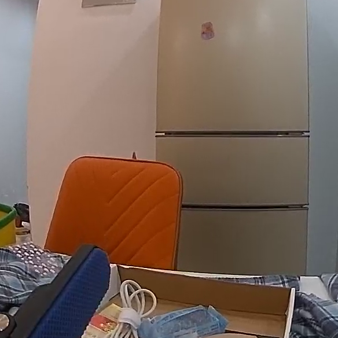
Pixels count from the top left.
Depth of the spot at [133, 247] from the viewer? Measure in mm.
Approx. 665 mm
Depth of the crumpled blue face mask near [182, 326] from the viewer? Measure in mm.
Approx. 315 mm
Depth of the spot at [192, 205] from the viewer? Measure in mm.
Approx. 1200 mm
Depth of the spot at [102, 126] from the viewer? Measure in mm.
Approx. 1793 mm
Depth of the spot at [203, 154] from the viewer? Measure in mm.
Approx. 1176 mm
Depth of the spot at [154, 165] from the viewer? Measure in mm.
Approx. 683 mm
